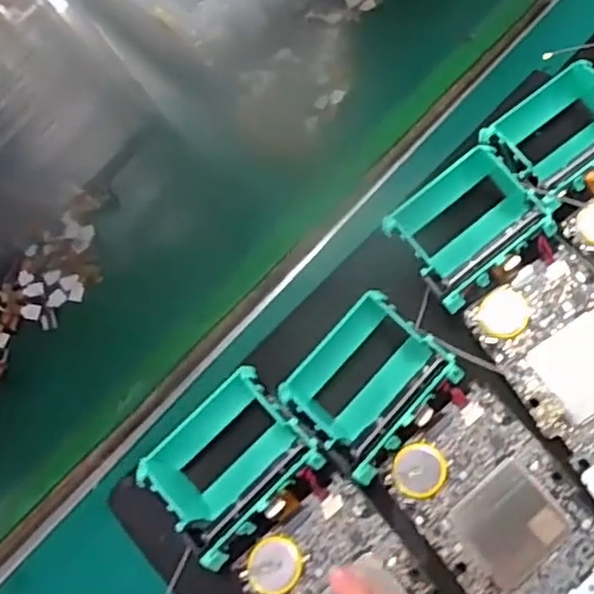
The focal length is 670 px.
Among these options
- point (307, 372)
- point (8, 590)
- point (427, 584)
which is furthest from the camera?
point (8, 590)

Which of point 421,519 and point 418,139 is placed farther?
point 418,139

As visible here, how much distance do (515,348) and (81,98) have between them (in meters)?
0.287

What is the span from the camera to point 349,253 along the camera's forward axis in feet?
1.297

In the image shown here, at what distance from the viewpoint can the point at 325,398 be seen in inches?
13.87

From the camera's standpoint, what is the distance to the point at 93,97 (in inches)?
16.36

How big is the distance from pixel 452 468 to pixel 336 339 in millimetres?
83

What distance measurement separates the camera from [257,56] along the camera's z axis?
439mm

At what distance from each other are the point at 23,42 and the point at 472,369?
0.292m

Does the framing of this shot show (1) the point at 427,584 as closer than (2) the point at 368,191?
Yes

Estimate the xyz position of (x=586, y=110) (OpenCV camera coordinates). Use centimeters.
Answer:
(17.1, -11.0, 36.9)

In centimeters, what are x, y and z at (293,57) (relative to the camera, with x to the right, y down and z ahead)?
(0.0, -15.7, 43.8)

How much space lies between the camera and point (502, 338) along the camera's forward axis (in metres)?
0.326

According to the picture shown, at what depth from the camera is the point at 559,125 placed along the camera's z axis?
0.372m

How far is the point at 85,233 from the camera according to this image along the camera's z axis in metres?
0.435

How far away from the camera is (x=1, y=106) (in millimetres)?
390

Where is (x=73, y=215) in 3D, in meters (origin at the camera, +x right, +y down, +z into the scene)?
(-0.134, -0.051, 0.438)

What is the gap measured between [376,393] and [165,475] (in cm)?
11.2

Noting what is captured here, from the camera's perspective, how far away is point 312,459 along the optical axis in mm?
311

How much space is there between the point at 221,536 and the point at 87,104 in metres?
0.259

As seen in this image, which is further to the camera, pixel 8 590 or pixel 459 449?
pixel 8 590

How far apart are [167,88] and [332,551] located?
29.0 centimetres

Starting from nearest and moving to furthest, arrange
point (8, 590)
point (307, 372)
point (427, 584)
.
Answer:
point (427, 584)
point (307, 372)
point (8, 590)
